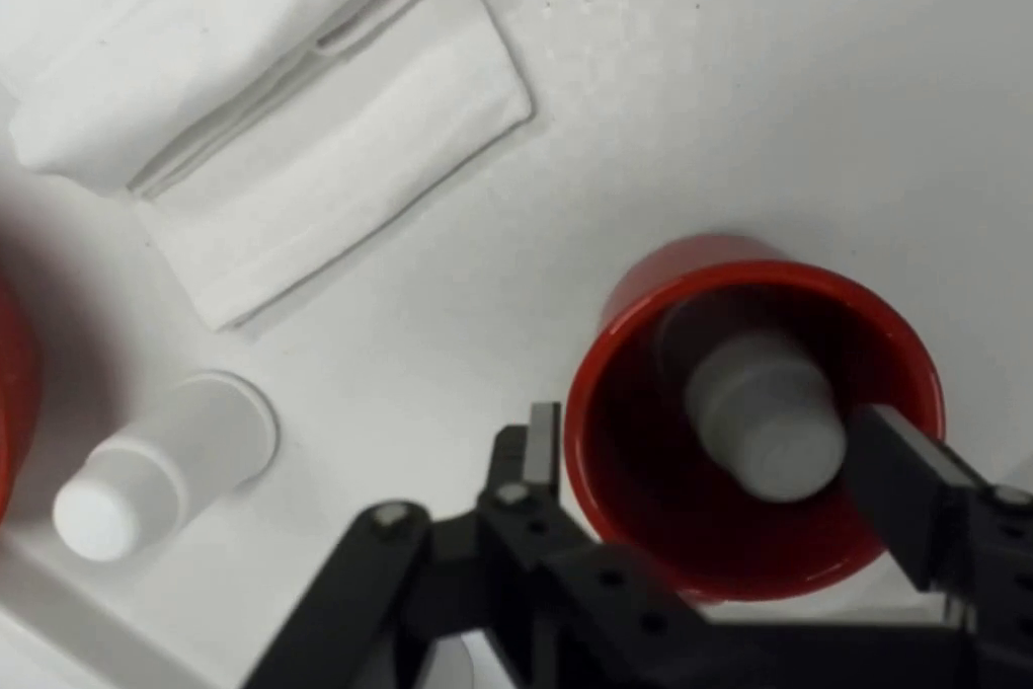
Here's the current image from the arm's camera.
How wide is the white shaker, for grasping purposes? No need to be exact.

I'd say 0.04 metres.

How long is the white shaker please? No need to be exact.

Estimated 0.08 metres.

